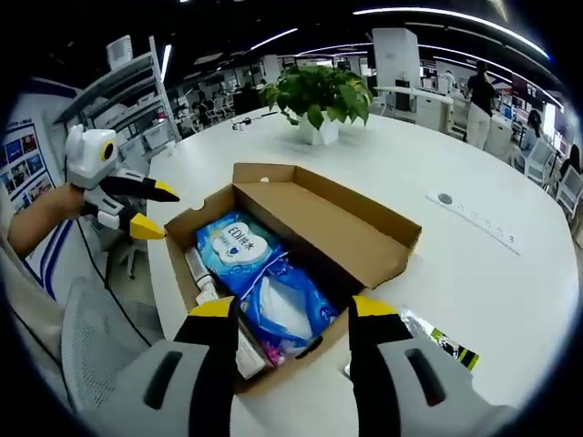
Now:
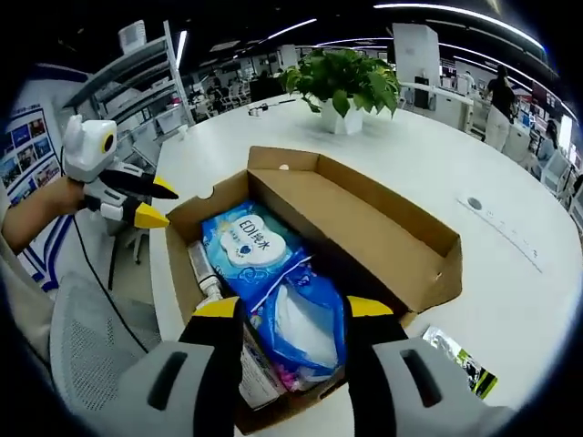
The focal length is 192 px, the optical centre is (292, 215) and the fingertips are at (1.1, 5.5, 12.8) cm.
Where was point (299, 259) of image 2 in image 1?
[278, 255]
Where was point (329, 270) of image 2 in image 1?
[302, 263]
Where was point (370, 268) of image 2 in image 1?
[335, 258]
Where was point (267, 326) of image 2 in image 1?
[253, 309]
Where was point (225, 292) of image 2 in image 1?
[218, 287]
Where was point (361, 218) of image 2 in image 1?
[330, 219]
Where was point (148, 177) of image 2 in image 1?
[150, 182]
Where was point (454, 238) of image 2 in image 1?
[416, 230]
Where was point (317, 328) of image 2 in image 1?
[294, 308]
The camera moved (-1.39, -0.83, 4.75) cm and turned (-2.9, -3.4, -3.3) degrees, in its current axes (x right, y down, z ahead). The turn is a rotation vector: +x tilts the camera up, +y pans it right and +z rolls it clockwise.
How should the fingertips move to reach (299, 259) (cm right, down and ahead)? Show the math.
Same point in image 1: (278, 255)
Lens distortion: small
Corrected for the turn = (278, 255) rotated by (2.9, 3.4, 3.3) degrees = (288, 244)
Disparity in y = 244 − 259 = -15 px
Pixels from centre = 244 − 215 = 29 px
Depth = (focal length × move down − pixels from centre × move ahead) / disparity = (192 × (-0.83) − 29 × 4.75) / (-15) = (-159.36 − 137.75) / (-15) = -297.11 / (-15) = 19.8 cm
Right of the camera ≈ 0.8 cm
Down from the camera ≈ 4.7 cm
Offset = (right, down, depth) − fingertips = (0.8, 4.7, 19.8) − (1.1, 5.5, 12.8) = (-0.3, -0.8, 7.0) cm
Between the fingers? no
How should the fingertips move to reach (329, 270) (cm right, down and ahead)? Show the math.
Same point in image 1: (302, 263)
Lens distortion: small
Corrected for the turn = (302, 263) rotated by (2.9, 3.4, 3.3) degrees = (311, 254)
Disparity in x = 311 − 329 = -18 px
Pixels from centre = 311 − 292 = 19 px
Depth = (focal length × move right − pixels from centre × move ahead) / disparity = (192 × (-1.39) − 19 × 4.75) / (-18) = (-266.88 − 90.25) / (-18) = -357.13 / (-18) = 19.8 cm
Right of the camera ≈ 4.0 cm
Down from the camera ≈ 6.0 cm
Offset = (right, down, depth) − fingertips = (4.0, 6.0, 19.8) − (1.1, 5.5, 12.8) = (2.9, 0.5, 7.0) cm
Between the fingers? no
